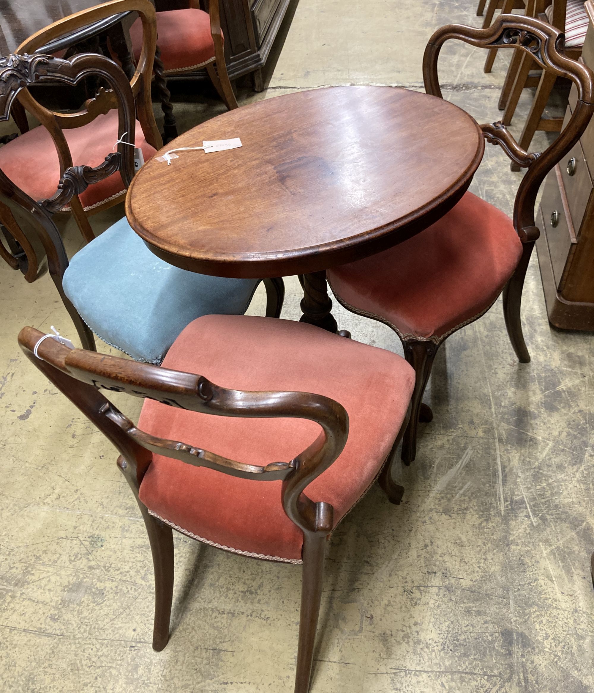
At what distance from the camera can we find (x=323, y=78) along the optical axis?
3279 millimetres

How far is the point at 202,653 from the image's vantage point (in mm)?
1206

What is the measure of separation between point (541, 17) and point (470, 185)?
775 millimetres

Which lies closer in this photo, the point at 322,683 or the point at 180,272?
the point at 322,683

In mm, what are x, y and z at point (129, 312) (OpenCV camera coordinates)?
(-422, -84, 1323)

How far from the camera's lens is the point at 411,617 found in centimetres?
122

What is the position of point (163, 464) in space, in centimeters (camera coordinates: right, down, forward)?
(-24, 21, 94)

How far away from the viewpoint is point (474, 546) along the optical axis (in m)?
1.32

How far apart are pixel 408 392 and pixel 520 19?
3.17 feet

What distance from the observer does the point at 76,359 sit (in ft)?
1.98

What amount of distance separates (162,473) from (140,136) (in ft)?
4.32

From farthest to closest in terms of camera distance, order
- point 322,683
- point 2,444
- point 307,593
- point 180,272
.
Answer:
point 2,444, point 180,272, point 322,683, point 307,593

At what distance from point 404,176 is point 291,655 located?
1103 mm

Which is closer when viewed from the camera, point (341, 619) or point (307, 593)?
point (307, 593)

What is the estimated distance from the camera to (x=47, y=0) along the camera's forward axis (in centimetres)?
200

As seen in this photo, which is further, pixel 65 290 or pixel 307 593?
pixel 65 290

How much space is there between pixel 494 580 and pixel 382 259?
0.82 m

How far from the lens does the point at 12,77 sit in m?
1.26

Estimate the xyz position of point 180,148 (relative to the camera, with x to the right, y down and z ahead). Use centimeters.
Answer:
(-31, -52, 138)

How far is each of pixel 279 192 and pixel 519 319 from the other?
87cm

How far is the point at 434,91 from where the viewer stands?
1.52 m

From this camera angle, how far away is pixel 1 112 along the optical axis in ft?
4.15

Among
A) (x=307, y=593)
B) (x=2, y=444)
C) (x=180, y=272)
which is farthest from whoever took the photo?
(x=2, y=444)
